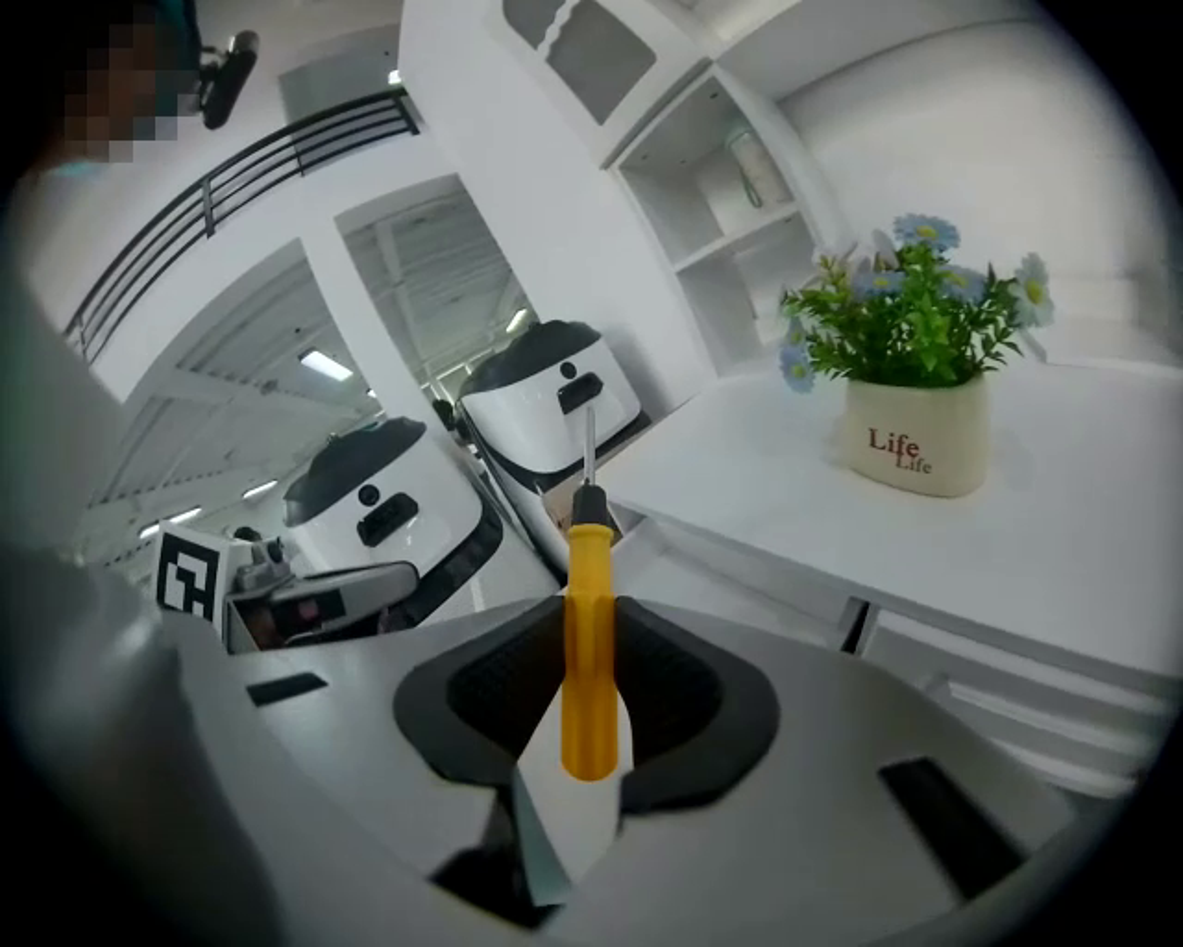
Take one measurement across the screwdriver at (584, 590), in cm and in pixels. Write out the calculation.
Physical size ≈ 1.8 cm
Edges: (566, 590), (612, 590)
Size in pixels = 612 - 566 = 46 px
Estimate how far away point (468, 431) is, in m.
1.023
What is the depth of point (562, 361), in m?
0.798
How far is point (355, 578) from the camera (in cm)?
14.6
